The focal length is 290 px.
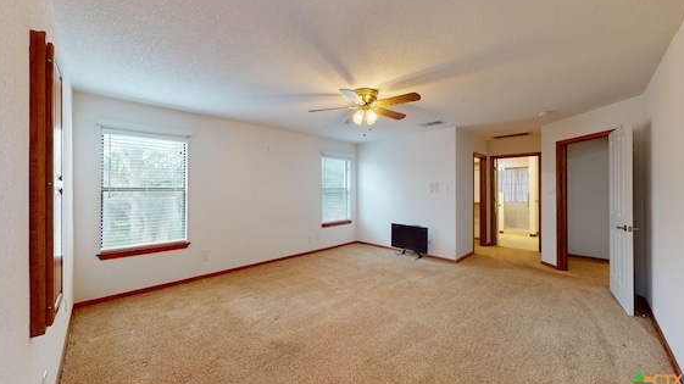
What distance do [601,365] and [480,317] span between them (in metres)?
0.90

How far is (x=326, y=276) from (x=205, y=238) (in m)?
1.81

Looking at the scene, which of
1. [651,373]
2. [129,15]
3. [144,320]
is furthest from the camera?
[144,320]

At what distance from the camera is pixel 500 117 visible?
4205 mm

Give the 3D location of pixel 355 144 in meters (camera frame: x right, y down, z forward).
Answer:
(0.29, -1.08, 6.50)

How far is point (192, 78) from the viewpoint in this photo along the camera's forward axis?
2691 mm

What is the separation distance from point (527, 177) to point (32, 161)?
9195 millimetres

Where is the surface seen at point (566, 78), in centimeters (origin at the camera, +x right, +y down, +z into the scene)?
(215, -109, 277)

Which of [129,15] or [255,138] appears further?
[255,138]

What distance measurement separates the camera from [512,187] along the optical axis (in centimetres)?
822

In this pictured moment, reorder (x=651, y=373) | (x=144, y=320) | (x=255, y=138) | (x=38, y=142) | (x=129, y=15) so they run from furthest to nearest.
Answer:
1. (x=255, y=138)
2. (x=144, y=320)
3. (x=651, y=373)
4. (x=129, y=15)
5. (x=38, y=142)

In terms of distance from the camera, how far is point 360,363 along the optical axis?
218 centimetres

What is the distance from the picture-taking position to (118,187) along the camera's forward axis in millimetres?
3351

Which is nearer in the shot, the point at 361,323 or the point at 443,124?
the point at 361,323

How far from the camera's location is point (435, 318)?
2.89 m

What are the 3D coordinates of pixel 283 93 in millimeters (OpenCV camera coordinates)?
(-642, -1077, 3095)

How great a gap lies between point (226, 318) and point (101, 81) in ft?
8.64

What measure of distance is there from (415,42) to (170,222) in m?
3.61

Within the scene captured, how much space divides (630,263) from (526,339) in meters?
1.47

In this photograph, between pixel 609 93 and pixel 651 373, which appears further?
pixel 609 93

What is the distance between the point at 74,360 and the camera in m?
2.19

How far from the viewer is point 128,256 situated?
3411 mm

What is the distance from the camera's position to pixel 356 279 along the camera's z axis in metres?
4.05
